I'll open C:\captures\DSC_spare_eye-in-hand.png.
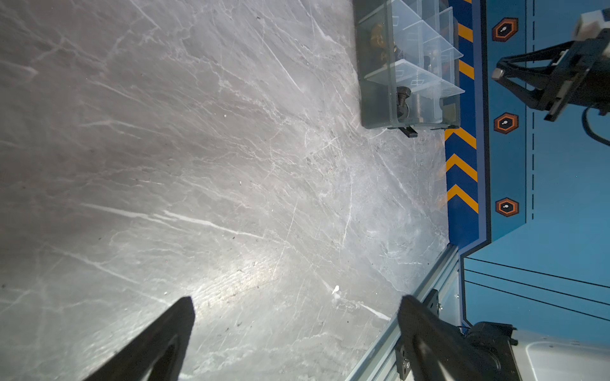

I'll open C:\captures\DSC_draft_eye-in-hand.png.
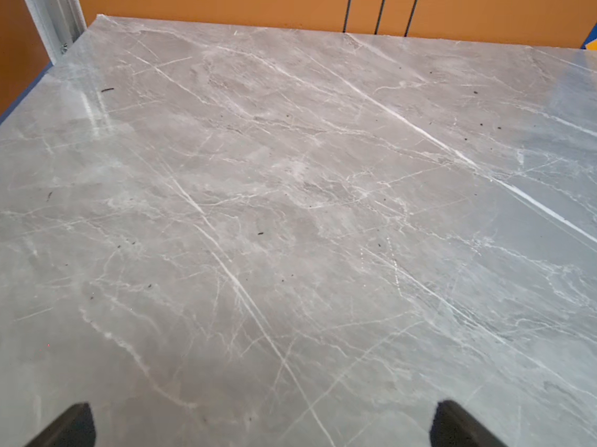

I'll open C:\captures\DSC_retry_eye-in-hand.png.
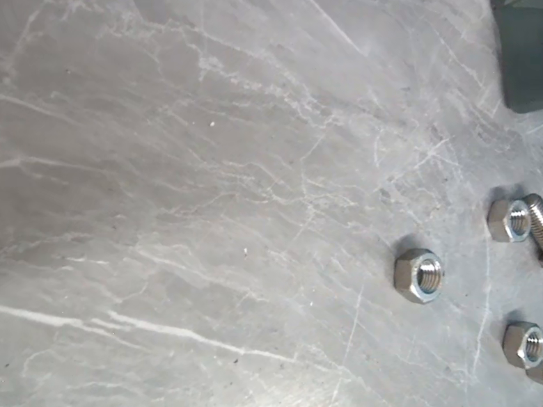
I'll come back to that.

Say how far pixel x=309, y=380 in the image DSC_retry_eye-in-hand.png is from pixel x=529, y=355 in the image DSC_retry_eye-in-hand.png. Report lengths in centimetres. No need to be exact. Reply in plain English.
The vector from pixel x=309, y=380 in the image DSC_retry_eye-in-hand.png to pixel x=529, y=355 in the image DSC_retry_eye-in-hand.png has a length of 15 centimetres.
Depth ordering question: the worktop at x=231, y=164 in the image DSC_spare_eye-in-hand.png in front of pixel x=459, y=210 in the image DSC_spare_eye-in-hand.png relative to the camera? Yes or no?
Yes.
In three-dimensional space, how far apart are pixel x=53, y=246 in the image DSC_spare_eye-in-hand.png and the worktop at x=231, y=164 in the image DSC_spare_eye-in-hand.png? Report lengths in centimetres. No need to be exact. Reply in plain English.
The distance of pixel x=53, y=246 in the image DSC_spare_eye-in-hand.png from the worktop at x=231, y=164 in the image DSC_spare_eye-in-hand.png is about 11 centimetres.
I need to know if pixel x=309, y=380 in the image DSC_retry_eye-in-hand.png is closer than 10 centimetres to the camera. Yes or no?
No.
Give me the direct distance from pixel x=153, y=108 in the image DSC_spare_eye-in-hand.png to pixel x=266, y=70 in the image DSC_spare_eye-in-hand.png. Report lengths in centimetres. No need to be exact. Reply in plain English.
As the crow flies, pixel x=153, y=108 in the image DSC_spare_eye-in-hand.png to pixel x=266, y=70 in the image DSC_spare_eye-in-hand.png is 10 centimetres.
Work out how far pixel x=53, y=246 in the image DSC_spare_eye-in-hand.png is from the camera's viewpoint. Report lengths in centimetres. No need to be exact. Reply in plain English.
Seen from the camera, pixel x=53, y=246 in the image DSC_spare_eye-in-hand.png lies at a depth of 11 centimetres.
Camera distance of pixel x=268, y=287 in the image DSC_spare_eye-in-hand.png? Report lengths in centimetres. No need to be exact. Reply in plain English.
Pixel x=268, y=287 in the image DSC_spare_eye-in-hand.png appears at a camera distance of 20 centimetres.
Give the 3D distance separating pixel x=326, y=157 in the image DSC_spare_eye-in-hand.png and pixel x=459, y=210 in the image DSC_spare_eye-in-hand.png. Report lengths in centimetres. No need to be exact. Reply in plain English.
Pixel x=459, y=210 in the image DSC_spare_eye-in-hand.png lies at a distance from pixel x=326, y=157 in the image DSC_spare_eye-in-hand.png of about 57 centimetres.
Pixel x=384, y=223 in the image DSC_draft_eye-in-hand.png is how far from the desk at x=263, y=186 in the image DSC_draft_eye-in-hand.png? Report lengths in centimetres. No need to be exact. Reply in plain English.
The Euclidean distance from the desk at x=263, y=186 in the image DSC_draft_eye-in-hand.png to pixel x=384, y=223 in the image DSC_draft_eye-in-hand.png measures 9 centimetres.
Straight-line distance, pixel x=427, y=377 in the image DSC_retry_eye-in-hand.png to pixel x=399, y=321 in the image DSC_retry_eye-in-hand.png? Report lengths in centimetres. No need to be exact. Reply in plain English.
Going straight from pixel x=427, y=377 in the image DSC_retry_eye-in-hand.png to pixel x=399, y=321 in the image DSC_retry_eye-in-hand.png covers 4 centimetres.
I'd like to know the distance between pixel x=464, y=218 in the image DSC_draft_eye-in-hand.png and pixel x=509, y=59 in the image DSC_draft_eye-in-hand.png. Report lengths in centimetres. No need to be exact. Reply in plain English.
The actual distance between pixel x=464, y=218 in the image DSC_draft_eye-in-hand.png and pixel x=509, y=59 in the image DSC_draft_eye-in-hand.png is close to 25 centimetres.
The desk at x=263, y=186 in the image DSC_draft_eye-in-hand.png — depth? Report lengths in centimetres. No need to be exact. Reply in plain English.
Looking through the camera, the desk at x=263, y=186 in the image DSC_draft_eye-in-hand.png is about 25 centimetres away.
